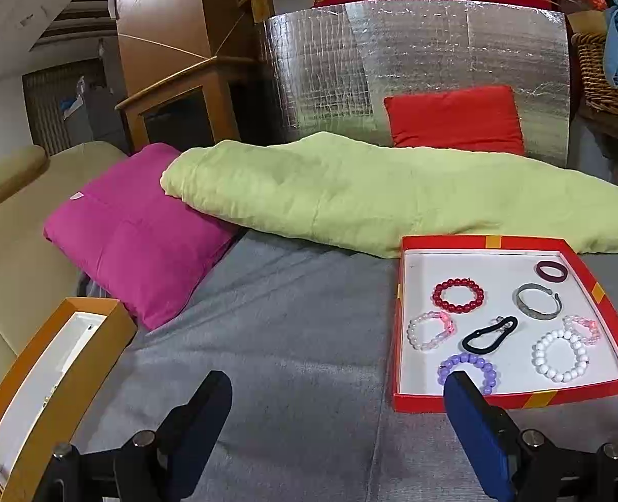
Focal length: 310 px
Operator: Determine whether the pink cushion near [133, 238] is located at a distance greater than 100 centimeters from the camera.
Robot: No.
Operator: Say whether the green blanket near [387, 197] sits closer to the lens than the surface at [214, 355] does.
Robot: No.
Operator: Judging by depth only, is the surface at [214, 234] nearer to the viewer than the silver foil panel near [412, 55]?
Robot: Yes.
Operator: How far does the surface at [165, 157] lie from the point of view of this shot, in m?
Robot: 0.629 meters.
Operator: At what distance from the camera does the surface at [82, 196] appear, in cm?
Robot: 49.7 centimeters.
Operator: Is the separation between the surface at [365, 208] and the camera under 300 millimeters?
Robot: No.
